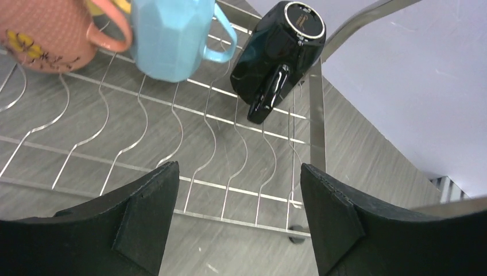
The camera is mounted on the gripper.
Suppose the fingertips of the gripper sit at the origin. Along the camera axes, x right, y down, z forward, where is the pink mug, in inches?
(-6.4, -4.2, 2.5)
